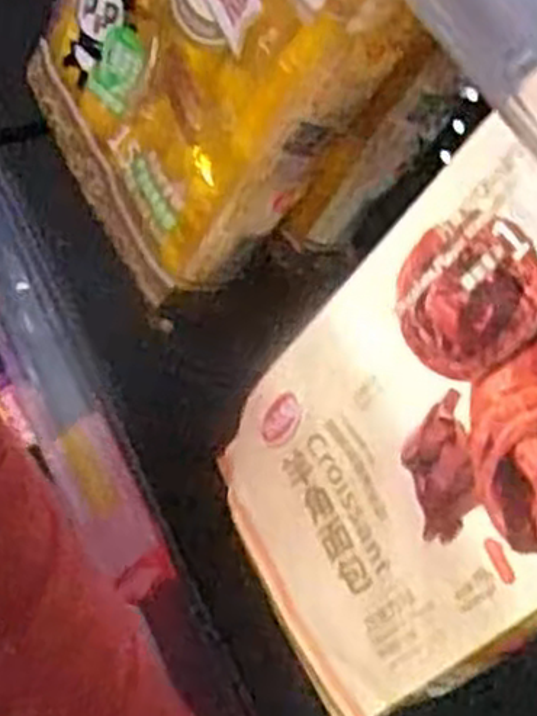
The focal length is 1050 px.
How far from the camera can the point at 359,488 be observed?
16.69 inches

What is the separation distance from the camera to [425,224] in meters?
0.380

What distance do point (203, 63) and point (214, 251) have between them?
0.284 ft

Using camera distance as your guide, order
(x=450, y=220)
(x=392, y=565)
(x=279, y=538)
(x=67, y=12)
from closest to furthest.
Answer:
(x=450, y=220) → (x=392, y=565) → (x=279, y=538) → (x=67, y=12)

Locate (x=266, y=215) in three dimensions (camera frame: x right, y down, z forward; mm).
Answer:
(-1, -65, 477)

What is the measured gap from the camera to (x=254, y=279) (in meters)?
0.565

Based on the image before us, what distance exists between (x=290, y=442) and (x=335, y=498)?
0.031 meters

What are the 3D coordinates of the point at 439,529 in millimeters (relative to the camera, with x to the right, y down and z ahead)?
(62, 62, 395)

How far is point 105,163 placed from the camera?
538mm

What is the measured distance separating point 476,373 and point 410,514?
0.208ft

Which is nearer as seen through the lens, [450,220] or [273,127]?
[450,220]

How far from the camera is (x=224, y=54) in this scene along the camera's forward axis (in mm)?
463

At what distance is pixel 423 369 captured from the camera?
1.290 feet

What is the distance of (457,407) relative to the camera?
1.265 feet

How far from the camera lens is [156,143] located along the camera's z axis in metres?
0.509

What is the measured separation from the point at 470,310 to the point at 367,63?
0.122 meters

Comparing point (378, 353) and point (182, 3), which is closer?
point (378, 353)

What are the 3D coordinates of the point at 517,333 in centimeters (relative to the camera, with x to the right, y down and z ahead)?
(8.4, -0.9, 36.4)

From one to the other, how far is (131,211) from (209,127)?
0.066 meters

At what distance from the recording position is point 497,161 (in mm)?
354

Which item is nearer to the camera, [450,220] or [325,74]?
[450,220]

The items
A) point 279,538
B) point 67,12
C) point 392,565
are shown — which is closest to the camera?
point 392,565

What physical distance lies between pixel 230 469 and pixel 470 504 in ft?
0.415
